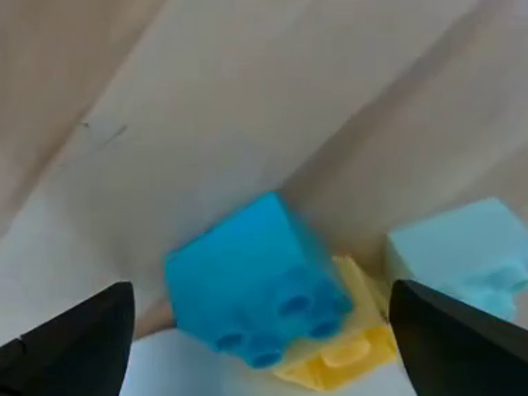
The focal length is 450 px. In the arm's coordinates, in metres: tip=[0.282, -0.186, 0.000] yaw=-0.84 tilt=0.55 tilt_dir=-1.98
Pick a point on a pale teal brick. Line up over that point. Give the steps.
Pale teal brick: at (466, 257)
Spot straight below the gripper: (266, 298)
Offset right in the picture ≈ 0.051 m
Offset up in the picture ≈ 0.005 m
Picture right, in the arm's axes = (cos(yaw), sin(yaw)) = (cos(-0.84), sin(-0.84)) = (0.667, -0.745)
Picture up, in the arm's axes = (-sin(yaw), cos(yaw)) = (0.745, 0.667)
Move = offset right * picture right + offset up * picture up = 0.051 * (0.667, -0.745) + 0.005 * (0.745, 0.667) = (0.038, -0.035) m
Goal = tip + move = (0.282, -0.186) + (0.038, -0.035) = (0.320, -0.221) m
Length of the move = sqrt(0.038^2 + (-0.035)^2) = 0.052 m
Lined up before moving (within 0.02 m)? 0.052 >= 0.02, so no
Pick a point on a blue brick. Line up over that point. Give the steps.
Blue brick: at (255, 297)
Spot straight below the gripper: (266, 298)
Offset right in the picture ≈ -0.007 m
Offset up in the picture ≈ 0.018 m
Picture right, in the arm's axes = (cos(yaw), sin(yaw)) = (cos(-0.84), sin(-0.84)) = (0.667, -0.745)
Picture up, in the arm's axes = (-sin(yaw), cos(yaw)) = (0.745, 0.667)
Move = offset right * picture right + offset up * picture up = -0.007 * (0.667, -0.745) + 0.018 * (0.745, 0.667) = (0.009, 0.017) m
Goal = tip + move = (0.282, -0.186) + (0.009, 0.017) = (0.291, -0.169) m
Length of the move = sqrt(0.009^2 + 0.017^2) = 0.019 m
Lined up before moving (within 0.02 m)? 0.019 < 0.02, so yes
